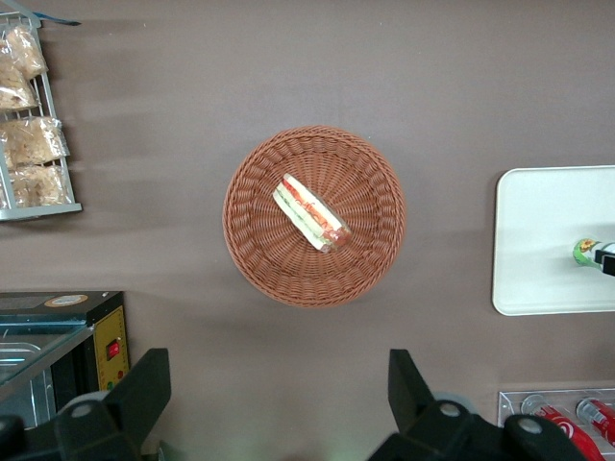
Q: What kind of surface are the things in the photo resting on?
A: They are on a plain grey-brown surface.
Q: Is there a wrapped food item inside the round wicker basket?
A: Yes, there is.
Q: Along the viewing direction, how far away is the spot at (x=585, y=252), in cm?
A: 60.4 cm
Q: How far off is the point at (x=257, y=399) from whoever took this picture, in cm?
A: 67.3 cm
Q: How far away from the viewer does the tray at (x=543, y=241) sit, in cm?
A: 63.3 cm
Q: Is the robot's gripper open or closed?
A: The gripper is open.
